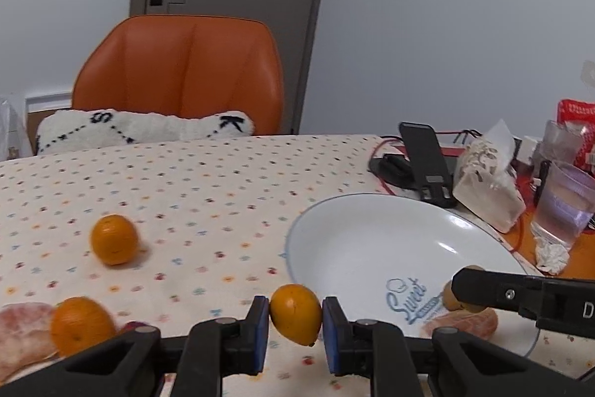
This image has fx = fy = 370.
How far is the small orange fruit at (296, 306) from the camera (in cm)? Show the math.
Real size ≈ 2.4 cm
Opposite edges: (292, 341), (299, 285)
Size in pixels = √((299 − 292)² + (341 − 285)²) = 56 px
Depth = focal length × real size ÷ size in pixels = 370 × 2.4 ÷ 56 = 15.9 cm
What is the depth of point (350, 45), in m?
1.433
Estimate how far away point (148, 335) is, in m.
0.093
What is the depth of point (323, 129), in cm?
171.2
